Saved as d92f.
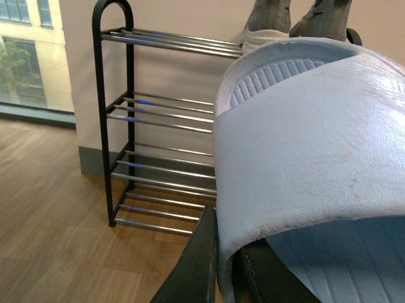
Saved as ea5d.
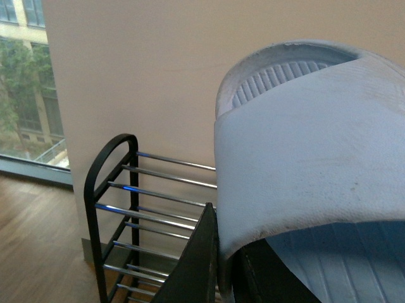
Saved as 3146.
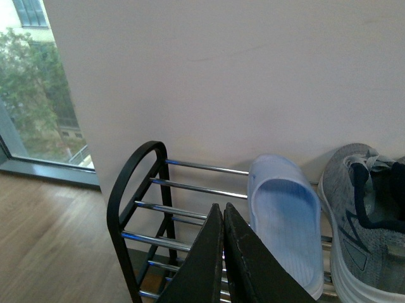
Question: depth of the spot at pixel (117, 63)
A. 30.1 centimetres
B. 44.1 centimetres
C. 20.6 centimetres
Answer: B

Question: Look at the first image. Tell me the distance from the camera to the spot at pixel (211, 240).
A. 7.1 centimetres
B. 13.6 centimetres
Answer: A

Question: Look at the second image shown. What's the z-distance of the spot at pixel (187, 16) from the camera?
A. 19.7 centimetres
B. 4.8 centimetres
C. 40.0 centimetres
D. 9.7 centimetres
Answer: C

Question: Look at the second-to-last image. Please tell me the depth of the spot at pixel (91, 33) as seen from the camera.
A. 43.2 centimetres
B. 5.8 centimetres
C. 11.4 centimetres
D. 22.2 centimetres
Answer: A

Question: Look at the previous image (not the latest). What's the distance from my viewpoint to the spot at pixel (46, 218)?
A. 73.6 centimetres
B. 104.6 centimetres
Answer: B

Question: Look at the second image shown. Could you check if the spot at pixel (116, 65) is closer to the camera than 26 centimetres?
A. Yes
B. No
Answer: B

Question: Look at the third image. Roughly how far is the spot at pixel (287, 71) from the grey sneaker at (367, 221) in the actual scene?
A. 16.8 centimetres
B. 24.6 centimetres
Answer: B

